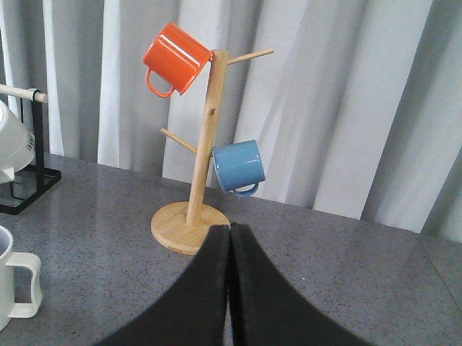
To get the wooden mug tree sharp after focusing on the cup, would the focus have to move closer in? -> no
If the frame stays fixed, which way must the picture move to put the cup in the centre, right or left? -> right
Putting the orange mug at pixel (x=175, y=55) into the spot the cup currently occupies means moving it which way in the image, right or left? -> left
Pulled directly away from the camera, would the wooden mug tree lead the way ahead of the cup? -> yes
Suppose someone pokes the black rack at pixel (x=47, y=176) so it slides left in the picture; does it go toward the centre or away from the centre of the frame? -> away from the centre
